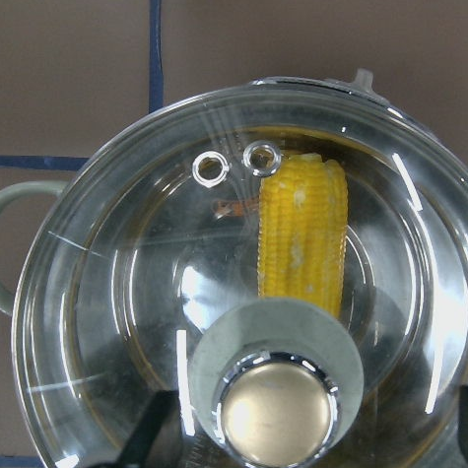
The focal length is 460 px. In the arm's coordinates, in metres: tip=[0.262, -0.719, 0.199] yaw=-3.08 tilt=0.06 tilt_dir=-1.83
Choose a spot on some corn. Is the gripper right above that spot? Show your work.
Corn: pixel (303, 202)
Spot straight below the gripper: (316, 397)
Error right in the image ≈ 0.002 m
Error up in the image ≈ 0.069 m
Image right, in the arm's axes = (cos(yaw), sin(yaw)) = (cos(-3.08), sin(-3.08)) = (-0.998, -0.062)
Image up, in the arm's axes = (-sin(yaw), cos(yaw)) = (0.062, -0.998)
Move = error right · image right + error up · image up = 0.002 · (-0.998, -0.062) + 0.069 · (0.062, -0.998) = (0.002, -0.069) m
New position = tip + move = (0.262, -0.719) + (0.002, -0.069) = (0.264, -0.788) m
Distance to move = √(0.002² + (-0.069)²) = 0.069 m
Lined up (within 0.02 m)? 0.069 ≥ 0.02, so no
